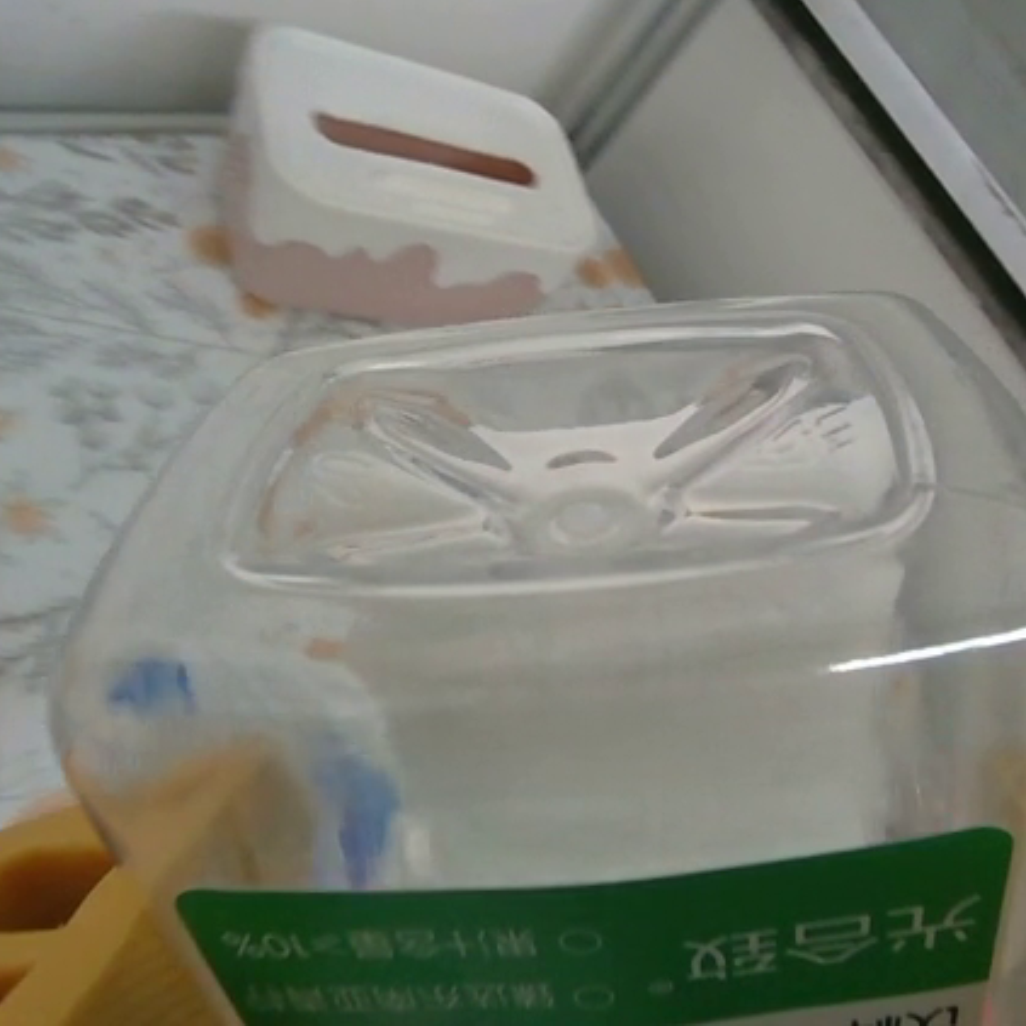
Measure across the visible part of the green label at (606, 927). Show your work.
True span ≈ 5.0 cm
Opposite edges: (187, 927), (998, 927)
Span in pixels = 998 − 187 = 811 px
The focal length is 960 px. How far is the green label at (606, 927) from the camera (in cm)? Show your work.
Depth = focal length × true span ÷ span in pixels = 960 × 5.0 ÷ 811 = 5.9 cm
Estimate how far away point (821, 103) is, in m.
0.716
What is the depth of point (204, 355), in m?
0.472
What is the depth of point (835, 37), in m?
0.673
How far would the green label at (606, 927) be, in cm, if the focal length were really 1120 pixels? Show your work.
Depth = focal length × true span ÷ span in pixels = 1120 × 5.0 ÷ 811 = 6.9 cm
